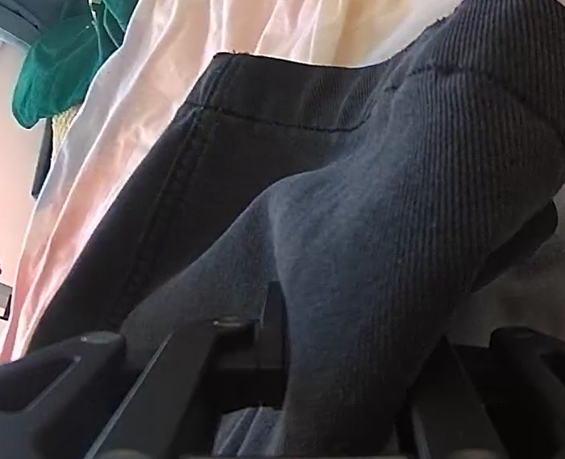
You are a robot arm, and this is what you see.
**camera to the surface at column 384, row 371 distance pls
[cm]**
It's roughly 8.3 cm from the lens.

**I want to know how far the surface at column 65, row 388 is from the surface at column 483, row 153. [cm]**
~6.8 cm

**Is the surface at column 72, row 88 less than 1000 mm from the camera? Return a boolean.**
False

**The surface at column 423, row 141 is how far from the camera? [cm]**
9.1 cm from the camera.

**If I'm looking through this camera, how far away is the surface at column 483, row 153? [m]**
I'd say 0.086 m.

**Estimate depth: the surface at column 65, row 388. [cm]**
That's 7.5 cm.

